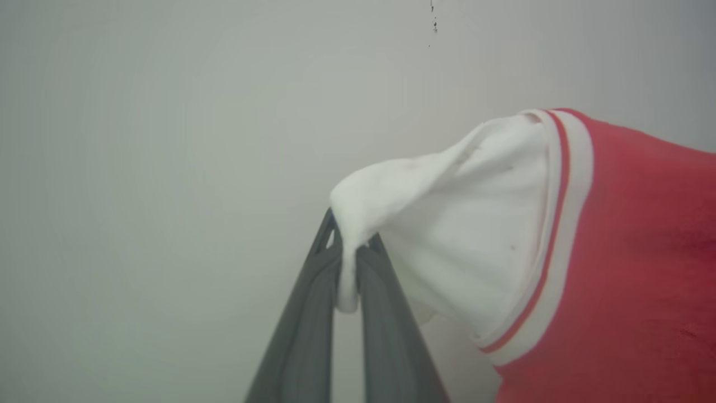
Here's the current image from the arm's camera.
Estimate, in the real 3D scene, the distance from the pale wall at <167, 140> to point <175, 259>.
17 cm.
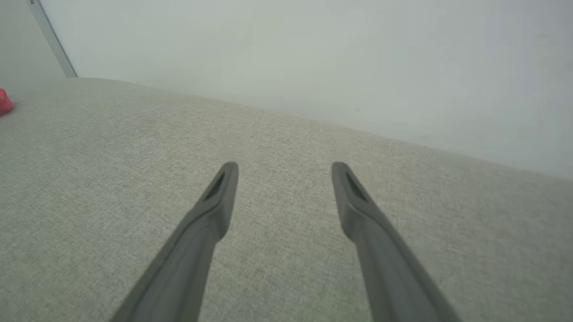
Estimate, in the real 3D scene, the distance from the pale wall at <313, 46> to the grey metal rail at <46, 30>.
89 cm.
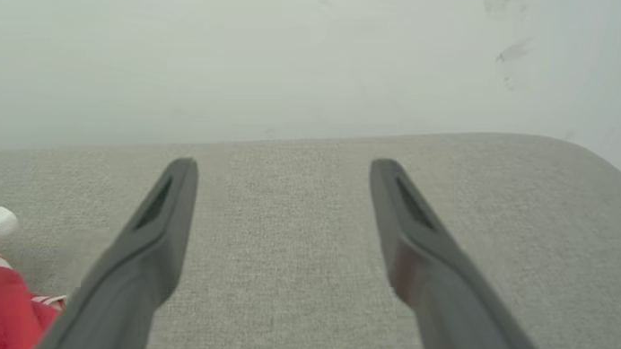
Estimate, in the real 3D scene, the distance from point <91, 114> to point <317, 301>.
52 cm.
